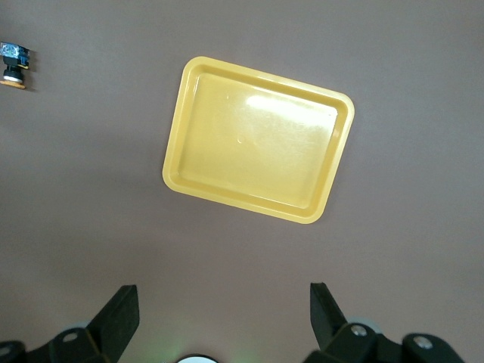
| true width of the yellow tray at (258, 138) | 331mm. |
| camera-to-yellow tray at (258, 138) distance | 592mm. |
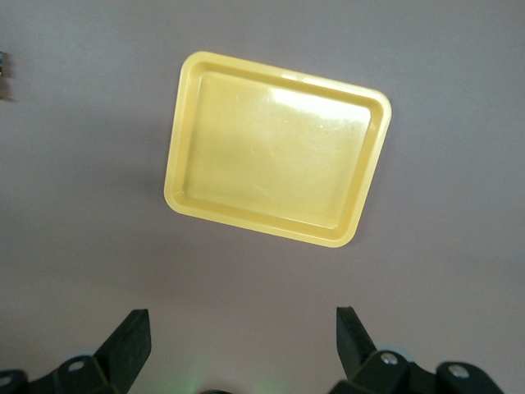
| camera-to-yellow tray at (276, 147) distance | 536mm. |
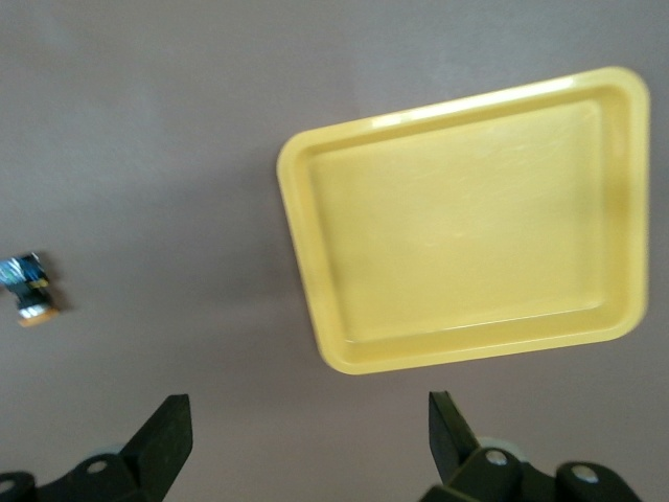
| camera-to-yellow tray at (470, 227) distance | 416mm. |
